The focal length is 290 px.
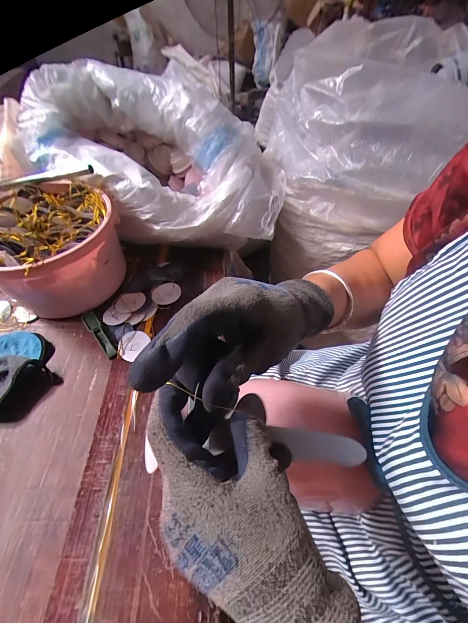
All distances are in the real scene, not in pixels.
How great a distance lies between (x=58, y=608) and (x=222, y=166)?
0.66 meters

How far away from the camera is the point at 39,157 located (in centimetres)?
51.9

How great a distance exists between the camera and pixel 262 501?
0.16 meters

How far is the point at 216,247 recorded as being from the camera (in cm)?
58.8

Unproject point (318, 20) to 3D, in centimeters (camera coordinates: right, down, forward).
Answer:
(43.9, -151.8, 149.7)

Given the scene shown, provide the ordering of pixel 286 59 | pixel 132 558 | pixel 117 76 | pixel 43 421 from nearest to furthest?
pixel 132 558
pixel 43 421
pixel 117 76
pixel 286 59

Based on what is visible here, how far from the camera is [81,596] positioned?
287 millimetres

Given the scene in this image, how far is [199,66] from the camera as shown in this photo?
1826 millimetres

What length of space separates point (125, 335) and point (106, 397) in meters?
0.10

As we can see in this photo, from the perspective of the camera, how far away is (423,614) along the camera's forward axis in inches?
11.84

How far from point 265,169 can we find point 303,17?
2352 mm

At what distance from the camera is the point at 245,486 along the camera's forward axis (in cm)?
16.6

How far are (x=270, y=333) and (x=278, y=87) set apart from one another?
196.3 centimetres

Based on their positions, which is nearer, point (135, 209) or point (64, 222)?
point (64, 222)

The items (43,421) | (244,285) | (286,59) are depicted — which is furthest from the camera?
(286,59)

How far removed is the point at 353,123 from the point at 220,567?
1.948ft

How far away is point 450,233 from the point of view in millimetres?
229

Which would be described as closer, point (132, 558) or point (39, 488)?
point (132, 558)

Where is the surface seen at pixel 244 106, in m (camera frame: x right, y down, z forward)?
(0.071, -1.412, 1.976)

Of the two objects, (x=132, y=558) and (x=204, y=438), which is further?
(x=132, y=558)

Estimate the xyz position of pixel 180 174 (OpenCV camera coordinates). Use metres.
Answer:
(-0.128, -0.332, 0.693)

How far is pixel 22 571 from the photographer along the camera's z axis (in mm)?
297

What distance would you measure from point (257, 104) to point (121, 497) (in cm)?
254.6
